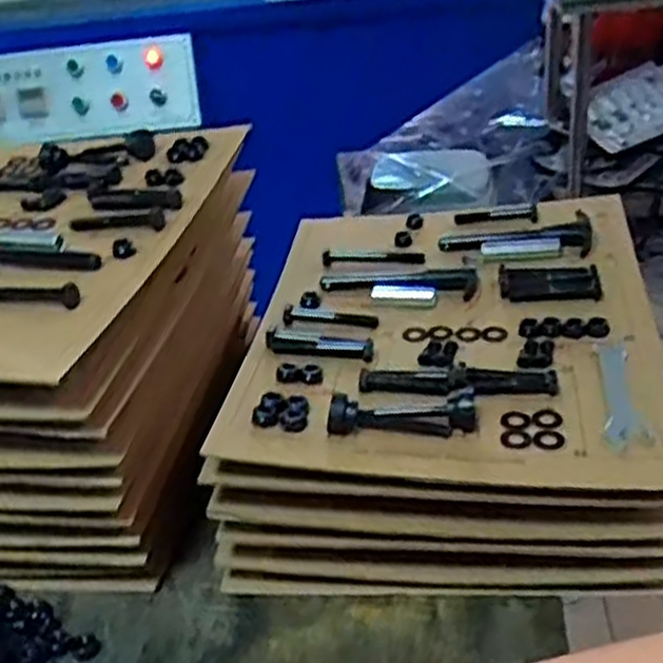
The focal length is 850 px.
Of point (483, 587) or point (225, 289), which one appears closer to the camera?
point (483, 587)

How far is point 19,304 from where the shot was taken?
1.793ft

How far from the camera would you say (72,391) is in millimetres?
495

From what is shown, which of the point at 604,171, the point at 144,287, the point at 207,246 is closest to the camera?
the point at 144,287

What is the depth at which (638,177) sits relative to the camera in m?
2.672

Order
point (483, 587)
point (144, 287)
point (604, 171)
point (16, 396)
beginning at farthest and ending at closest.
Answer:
point (604, 171) → point (144, 287) → point (483, 587) → point (16, 396)

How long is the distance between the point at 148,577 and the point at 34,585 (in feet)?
0.275

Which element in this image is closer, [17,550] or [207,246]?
[17,550]

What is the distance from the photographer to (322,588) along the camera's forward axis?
1.874 feet

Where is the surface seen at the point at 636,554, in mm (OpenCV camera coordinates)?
(190, 140, 525)

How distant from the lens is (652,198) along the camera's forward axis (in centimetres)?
260.6

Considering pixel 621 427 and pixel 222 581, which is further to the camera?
pixel 222 581

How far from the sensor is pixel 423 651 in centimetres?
51.9

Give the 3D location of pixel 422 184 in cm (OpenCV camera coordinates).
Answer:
(19.8, -32.0, 186.9)

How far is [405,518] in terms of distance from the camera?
53.4 centimetres

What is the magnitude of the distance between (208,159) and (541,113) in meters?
2.266

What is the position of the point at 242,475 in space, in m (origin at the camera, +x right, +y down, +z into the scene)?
(-0.055, 0.090, 0.529)

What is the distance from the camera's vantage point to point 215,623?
562 mm

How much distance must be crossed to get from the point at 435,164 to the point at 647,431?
147.9cm

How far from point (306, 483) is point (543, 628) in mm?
176

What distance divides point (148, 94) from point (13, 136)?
0.909ft

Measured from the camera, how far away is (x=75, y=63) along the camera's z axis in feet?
4.876

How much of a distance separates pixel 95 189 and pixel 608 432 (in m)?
0.437
